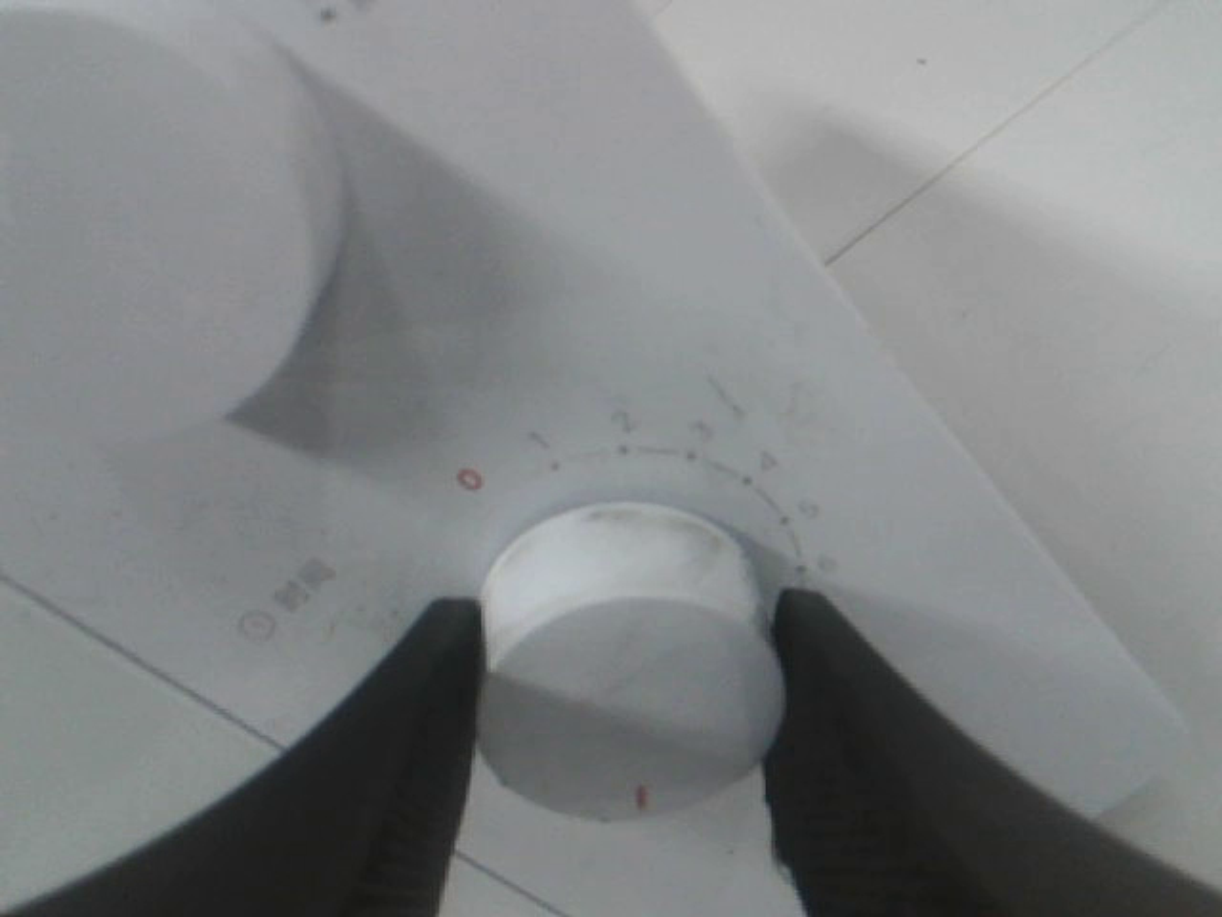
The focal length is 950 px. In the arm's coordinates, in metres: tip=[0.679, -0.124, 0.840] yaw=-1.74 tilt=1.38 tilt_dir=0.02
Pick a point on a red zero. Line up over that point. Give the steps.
Red zero: pixel (468, 480)
Spot straight below the gripper: (613, 670)
Error right in the image ≈ 0.007 m, ignoring height (the point only appears left of the landing spot because of the viewpoint)
Error up in the image ≈ 0.004 m
Image right, in the arm's axes = (cos(yaw), sin(yaw)) = (cos(-1.74), sin(-1.74)) = (-0.168, -0.986)
Image up, in the arm's axes = (-sin(yaw), cos(yaw)) = (0.986, -0.168)
Move = error right · image right + error up · image up = 0.007 · (-0.168, -0.986) + 0.004 · (0.986, -0.168) = (0.003, -0.008) m
Target = tip + move = (0.679, -0.124) + (0.003, -0.008) = (0.682, -0.132) m
Length of the move = √(0.003² + (-0.008)²) = 0.009 m
Lined up before moving (within 0.02 m)? 0.009 < 0.02, so yes
